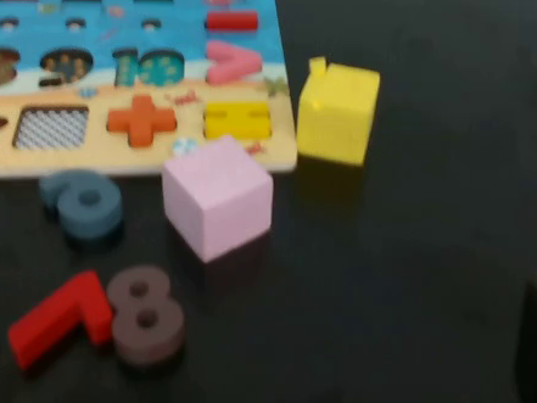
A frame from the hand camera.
> Is the yellow cube located at [339, 112] narrower than 5 cm or not?
A) No
B) Yes
B
> What horizontal direction, left or right, takes the yellow cube located at [339, 112] to the pale pink cube located at [218, 194] in this picture?
A) left
B) right
A
> To drag the pale pink cube located at [218, 194] across to the yellow cube located at [339, 112], does it go up or down in the image?
A) down
B) up
B
> Is the width of the pale pink cube located at [218, 194] larger than 3 cm?
A) Yes
B) No
A
